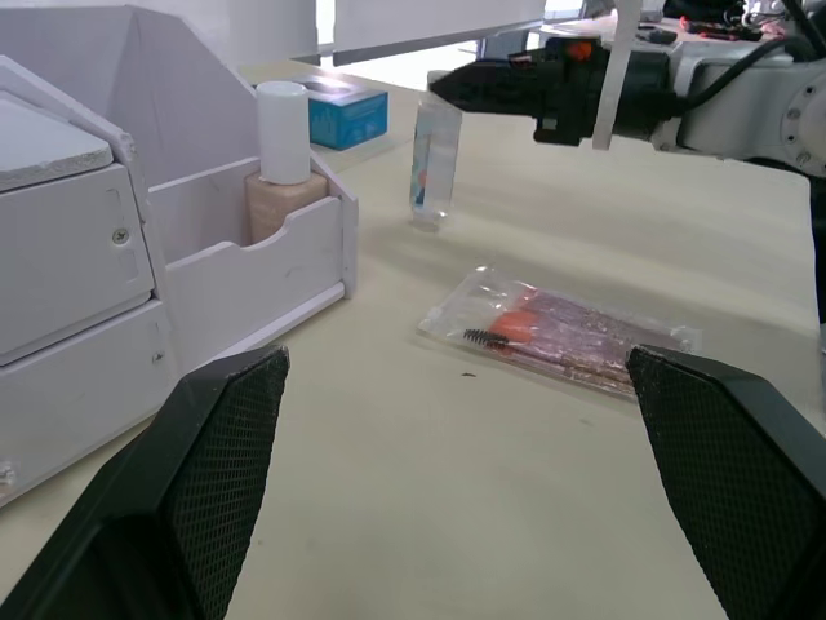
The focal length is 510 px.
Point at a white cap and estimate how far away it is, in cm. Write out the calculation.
Pixel: (282, 100)
Opposite edges: (281, 81), (286, 184)
Size in the image = √((286 − 281)² + (184 − 81)²) = 103 px
Actual size ≈ 4.9 cm
Depth = focal length × actual size ÷ size in the image = 510 × 4.9 ÷ 103 = 24.3 cm
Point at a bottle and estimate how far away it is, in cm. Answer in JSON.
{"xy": [285, 186], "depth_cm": 26.2}
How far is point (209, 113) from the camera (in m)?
0.293
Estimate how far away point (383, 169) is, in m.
0.481
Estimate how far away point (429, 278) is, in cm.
33.0
